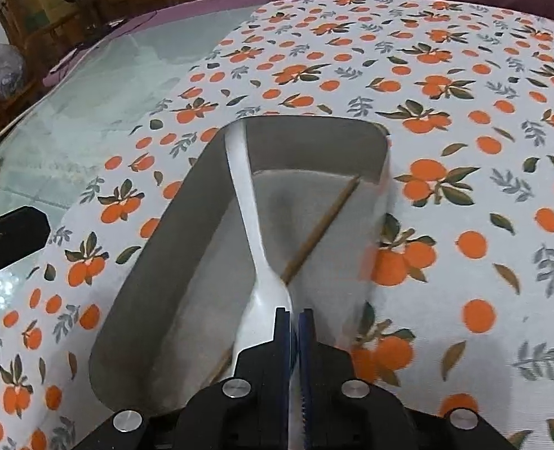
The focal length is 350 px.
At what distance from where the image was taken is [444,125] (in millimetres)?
267

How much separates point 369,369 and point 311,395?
0.11 metres

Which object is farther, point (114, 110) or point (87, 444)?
point (114, 110)

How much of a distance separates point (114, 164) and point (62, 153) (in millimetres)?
161

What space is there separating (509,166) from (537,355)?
0.15 metres

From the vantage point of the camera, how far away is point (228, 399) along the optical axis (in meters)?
0.07

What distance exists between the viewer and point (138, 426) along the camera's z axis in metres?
0.06

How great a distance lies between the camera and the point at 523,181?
213 mm

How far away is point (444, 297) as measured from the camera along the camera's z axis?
0.18m

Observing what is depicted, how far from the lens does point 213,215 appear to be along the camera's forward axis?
0.823 ft

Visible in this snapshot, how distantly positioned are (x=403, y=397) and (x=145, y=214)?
247 mm

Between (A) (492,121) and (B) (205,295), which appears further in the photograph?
(A) (492,121)

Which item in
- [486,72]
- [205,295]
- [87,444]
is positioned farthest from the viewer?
[486,72]

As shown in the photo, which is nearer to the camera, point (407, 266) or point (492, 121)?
point (407, 266)

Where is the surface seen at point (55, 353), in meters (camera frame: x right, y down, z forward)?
(-0.181, 0.102, 0.226)

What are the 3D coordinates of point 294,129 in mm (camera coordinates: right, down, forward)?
(12, -67, 238)

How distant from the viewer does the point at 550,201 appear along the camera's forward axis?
0.645 ft

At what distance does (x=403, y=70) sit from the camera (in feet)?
1.09

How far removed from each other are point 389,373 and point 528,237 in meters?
0.13

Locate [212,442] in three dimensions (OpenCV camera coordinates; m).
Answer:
(-0.014, 0.044, 0.060)

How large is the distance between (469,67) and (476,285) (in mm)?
268

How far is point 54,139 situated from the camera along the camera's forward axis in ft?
1.59

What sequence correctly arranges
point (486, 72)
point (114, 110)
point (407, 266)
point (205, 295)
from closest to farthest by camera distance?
point (407, 266)
point (205, 295)
point (486, 72)
point (114, 110)
